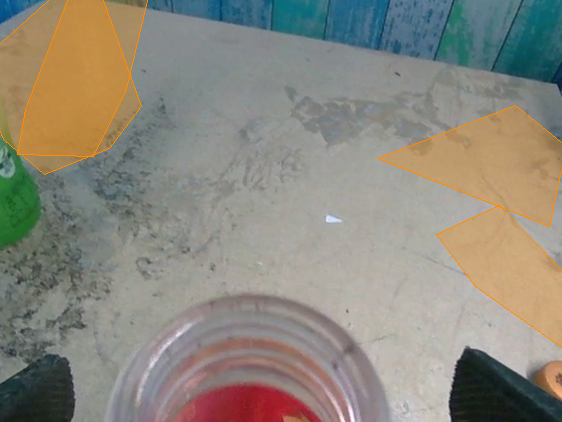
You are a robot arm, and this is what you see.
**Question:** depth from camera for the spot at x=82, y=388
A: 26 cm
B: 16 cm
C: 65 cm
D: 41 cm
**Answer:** A

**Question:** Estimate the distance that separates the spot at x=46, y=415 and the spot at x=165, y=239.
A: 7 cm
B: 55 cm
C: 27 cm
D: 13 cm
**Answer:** C

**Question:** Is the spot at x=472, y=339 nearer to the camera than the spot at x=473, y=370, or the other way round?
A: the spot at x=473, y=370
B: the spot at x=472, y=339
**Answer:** A

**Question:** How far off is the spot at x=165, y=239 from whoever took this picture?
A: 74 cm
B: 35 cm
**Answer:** B

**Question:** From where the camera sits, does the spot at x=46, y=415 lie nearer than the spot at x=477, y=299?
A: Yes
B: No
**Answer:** A

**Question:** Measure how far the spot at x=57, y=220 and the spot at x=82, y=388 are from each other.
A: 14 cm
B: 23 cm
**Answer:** A

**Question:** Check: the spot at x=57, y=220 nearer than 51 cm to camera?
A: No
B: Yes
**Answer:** B

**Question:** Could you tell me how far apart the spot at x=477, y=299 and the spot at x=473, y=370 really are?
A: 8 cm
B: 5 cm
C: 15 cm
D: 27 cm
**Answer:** D

